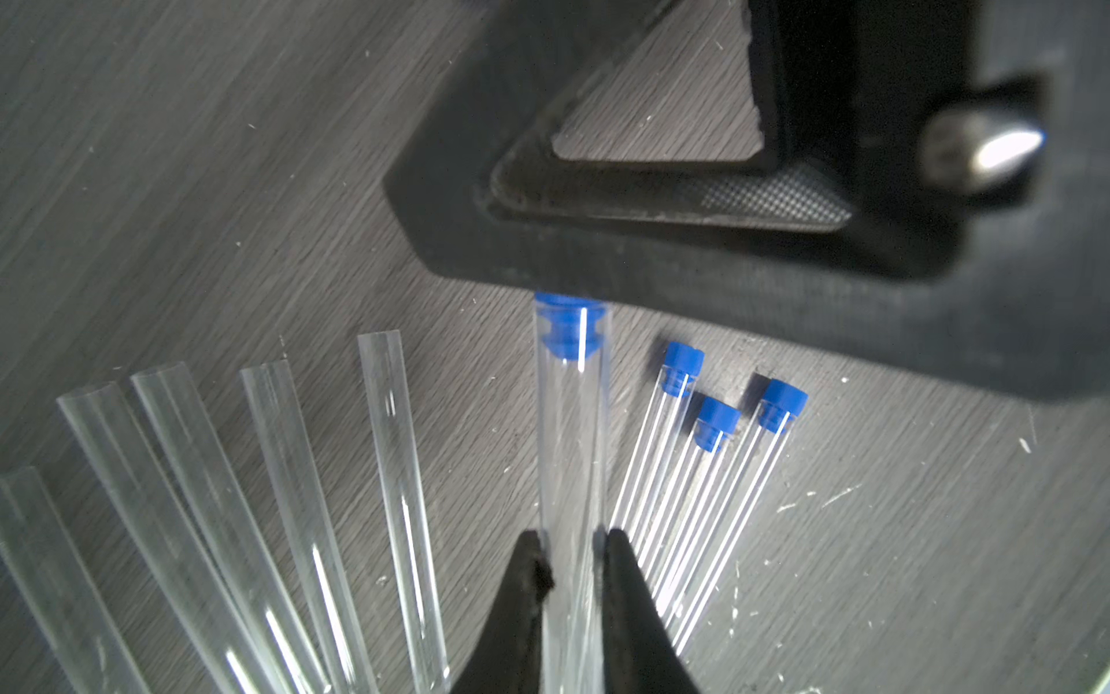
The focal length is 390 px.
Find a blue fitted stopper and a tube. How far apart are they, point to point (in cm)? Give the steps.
Blue fitted stopper: at (784, 401), depth ≈ 16.6 cm
Tube: at (267, 381), depth ≈ 15.9 cm
Difference across the image ≈ 21.6 cm
Depth difference = 16.6 - 15.9 = 0.7 cm
Straight-line distance = √(difference across the image² + depth difference²) = √(21.6² + 0.7²) = 21.6 cm
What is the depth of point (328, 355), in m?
0.161
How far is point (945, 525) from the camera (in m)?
0.189
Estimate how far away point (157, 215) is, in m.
0.153
